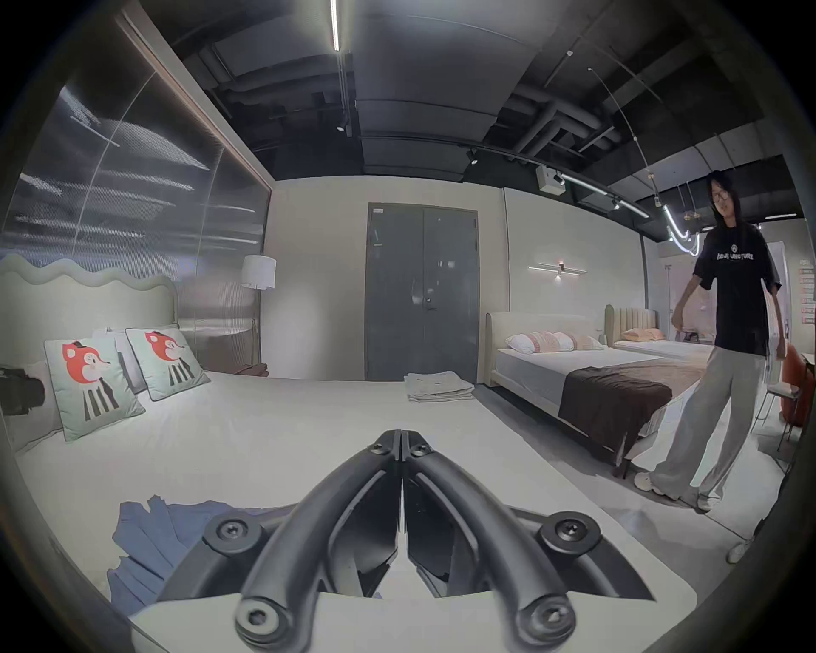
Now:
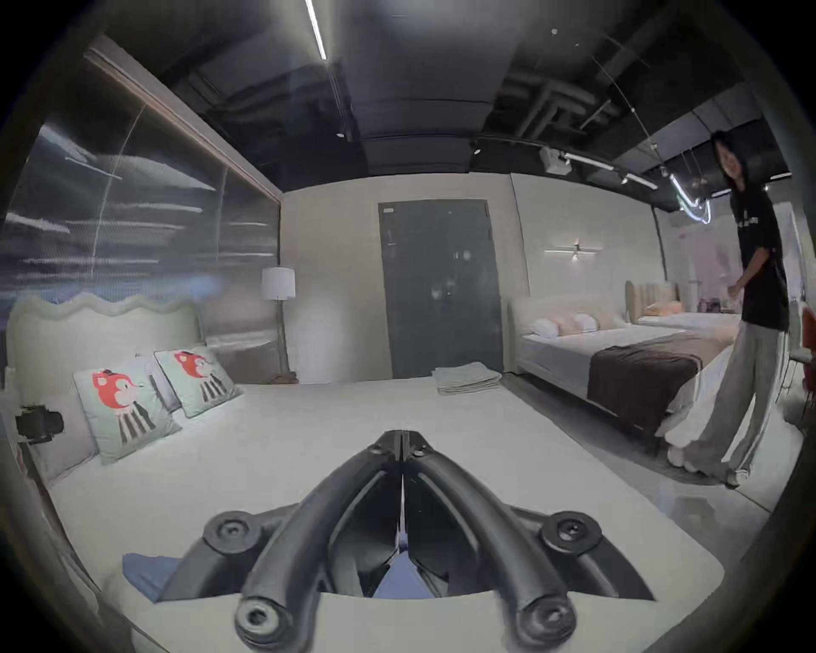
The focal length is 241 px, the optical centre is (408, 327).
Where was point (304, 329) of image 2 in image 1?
[280, 321]
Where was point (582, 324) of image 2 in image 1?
[559, 343]
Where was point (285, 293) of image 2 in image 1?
[265, 283]
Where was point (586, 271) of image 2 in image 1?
[568, 291]
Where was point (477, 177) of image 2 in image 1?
[470, 188]
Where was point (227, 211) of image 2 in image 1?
[217, 192]
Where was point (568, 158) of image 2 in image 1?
[563, 179]
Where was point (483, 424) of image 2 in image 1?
[451, 434]
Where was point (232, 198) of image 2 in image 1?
[224, 180]
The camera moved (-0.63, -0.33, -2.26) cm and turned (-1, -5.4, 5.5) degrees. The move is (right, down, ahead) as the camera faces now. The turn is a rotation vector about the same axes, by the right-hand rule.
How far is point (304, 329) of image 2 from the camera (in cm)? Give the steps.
In image 1: (280, 321)
Lens distortion: too large to triangulate
Estimated depth ≈ 290.5 cm
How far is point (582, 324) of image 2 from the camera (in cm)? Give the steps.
In image 1: (559, 343)
Lens distortion: too large to triangulate
Estimated depth ≈ 235.6 cm
